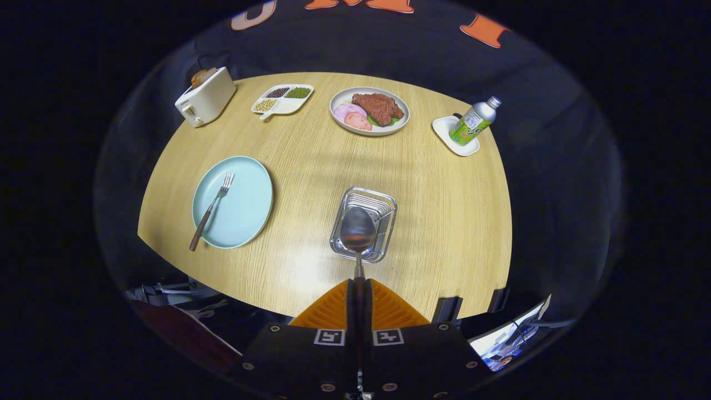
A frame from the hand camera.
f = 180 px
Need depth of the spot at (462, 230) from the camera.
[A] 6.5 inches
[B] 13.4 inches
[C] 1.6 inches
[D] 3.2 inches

B

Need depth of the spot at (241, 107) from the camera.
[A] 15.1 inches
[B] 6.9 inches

A

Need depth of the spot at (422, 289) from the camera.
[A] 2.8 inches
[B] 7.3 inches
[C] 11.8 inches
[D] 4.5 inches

C

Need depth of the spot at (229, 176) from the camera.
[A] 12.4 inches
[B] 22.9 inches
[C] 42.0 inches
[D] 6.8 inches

A

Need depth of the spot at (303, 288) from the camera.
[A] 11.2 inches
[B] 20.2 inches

A

